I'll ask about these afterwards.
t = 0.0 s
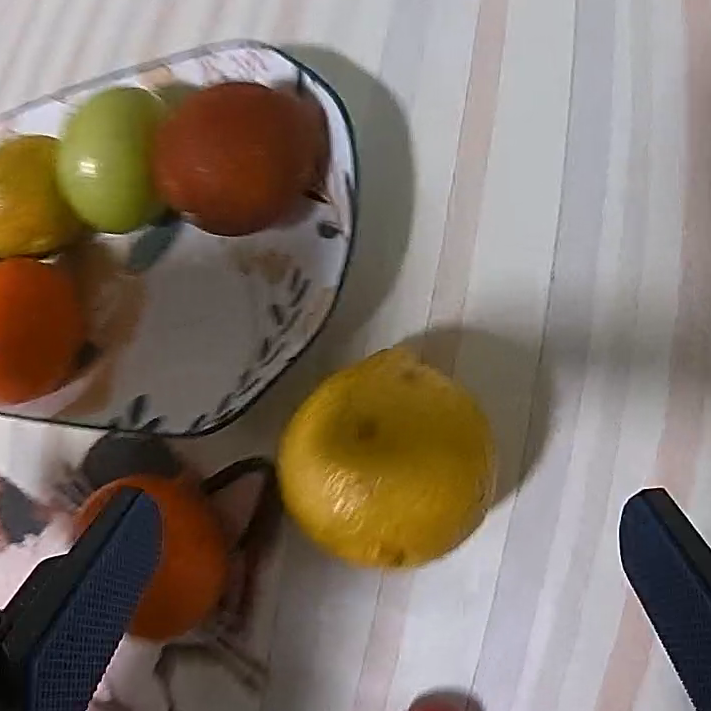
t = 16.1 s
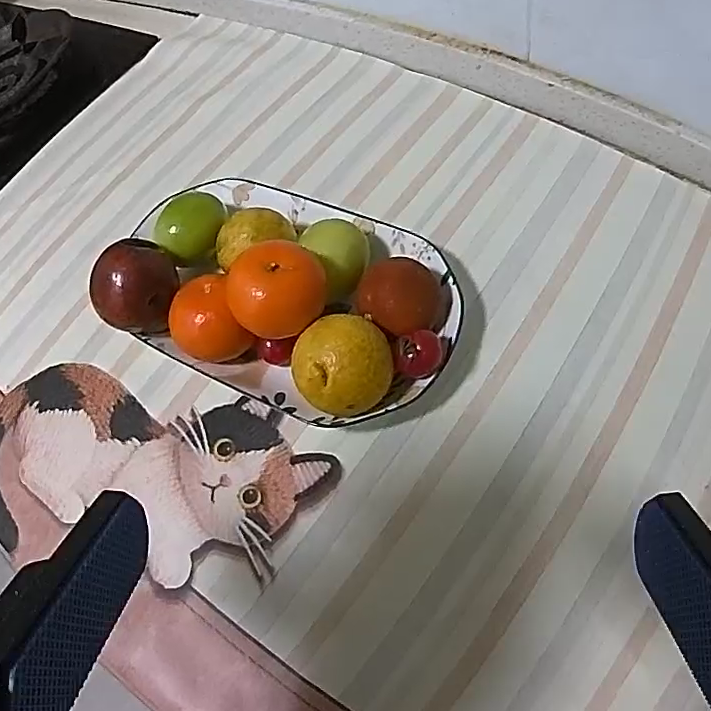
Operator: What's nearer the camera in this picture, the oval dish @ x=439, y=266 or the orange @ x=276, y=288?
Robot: The orange.
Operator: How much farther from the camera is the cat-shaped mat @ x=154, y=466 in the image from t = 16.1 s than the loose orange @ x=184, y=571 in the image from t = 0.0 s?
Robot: 213 millimetres.
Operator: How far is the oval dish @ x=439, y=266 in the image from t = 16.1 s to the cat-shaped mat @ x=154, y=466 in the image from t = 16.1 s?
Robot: 244 millimetres.
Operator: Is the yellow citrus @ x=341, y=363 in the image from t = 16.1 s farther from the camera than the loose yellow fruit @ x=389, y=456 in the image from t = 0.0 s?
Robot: Yes.
